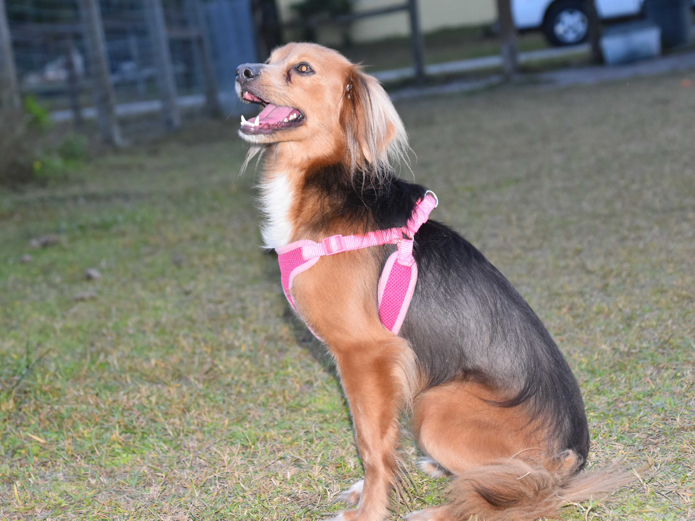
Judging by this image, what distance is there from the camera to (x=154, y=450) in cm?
297

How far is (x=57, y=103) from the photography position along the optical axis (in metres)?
14.0

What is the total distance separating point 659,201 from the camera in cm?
551

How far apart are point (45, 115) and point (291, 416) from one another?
795cm

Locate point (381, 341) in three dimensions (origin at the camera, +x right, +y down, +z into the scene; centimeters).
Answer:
(12, 29, 242)

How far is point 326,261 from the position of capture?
8.17ft

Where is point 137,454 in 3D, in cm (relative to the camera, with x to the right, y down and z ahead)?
(-92, 85, 295)

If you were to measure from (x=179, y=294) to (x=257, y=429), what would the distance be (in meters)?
1.98

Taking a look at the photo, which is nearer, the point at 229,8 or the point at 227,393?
the point at 227,393

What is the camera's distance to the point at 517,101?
1201 cm

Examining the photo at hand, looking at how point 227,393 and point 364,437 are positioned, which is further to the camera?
point 227,393

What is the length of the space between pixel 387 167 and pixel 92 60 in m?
10.5

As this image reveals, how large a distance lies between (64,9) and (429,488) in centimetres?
1467

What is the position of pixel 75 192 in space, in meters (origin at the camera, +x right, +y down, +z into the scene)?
(-3.35, -0.83, 8.32)

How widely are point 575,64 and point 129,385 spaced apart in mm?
14031

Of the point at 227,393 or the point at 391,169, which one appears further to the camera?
the point at 227,393

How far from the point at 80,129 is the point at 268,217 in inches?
407

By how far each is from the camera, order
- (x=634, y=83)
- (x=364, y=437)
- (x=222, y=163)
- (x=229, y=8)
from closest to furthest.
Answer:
1. (x=364, y=437)
2. (x=222, y=163)
3. (x=634, y=83)
4. (x=229, y=8)

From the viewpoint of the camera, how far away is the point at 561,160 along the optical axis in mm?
7431

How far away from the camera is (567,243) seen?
497 centimetres

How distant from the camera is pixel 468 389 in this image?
7.80ft

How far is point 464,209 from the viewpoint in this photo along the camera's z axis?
604cm

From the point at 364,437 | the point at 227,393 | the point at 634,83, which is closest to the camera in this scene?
the point at 364,437
